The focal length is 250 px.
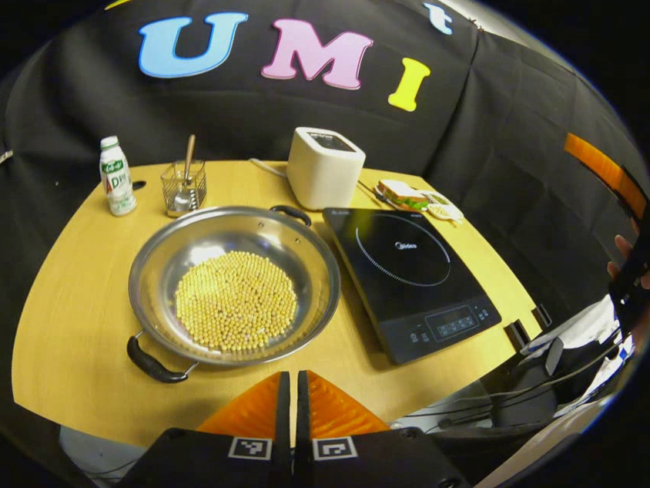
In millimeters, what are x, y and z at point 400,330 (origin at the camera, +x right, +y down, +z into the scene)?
(100, 123, 292)

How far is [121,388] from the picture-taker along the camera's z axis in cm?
17.1

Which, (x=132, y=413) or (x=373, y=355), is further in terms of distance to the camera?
(x=373, y=355)

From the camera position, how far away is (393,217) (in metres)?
0.506

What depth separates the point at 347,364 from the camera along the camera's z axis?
11.41 inches

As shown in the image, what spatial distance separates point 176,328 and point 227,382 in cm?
10.2

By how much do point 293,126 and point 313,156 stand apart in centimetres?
44.1

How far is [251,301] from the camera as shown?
1.071 ft

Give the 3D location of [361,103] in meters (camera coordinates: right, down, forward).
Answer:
(0.157, -0.617, 0.815)

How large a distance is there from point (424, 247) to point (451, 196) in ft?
2.848

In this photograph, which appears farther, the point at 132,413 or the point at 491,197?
the point at 491,197

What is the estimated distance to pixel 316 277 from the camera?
346mm

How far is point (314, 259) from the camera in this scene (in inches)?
14.08

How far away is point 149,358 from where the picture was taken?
0.184m

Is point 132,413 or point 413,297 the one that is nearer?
point 132,413

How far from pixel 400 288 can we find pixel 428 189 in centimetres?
66.6

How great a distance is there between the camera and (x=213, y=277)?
340 mm

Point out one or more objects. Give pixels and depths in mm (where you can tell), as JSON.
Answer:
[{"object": "round wooden table", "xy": [70, 318]}, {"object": "black induction cooktop", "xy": [409, 279], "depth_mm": 370}, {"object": "white toaster", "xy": [324, 166], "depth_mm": 494}, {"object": "sandwich", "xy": [405, 194], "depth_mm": 636}, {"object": "steel pot", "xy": [234, 284], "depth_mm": 340}, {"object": "wire holder", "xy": [183, 188]}]
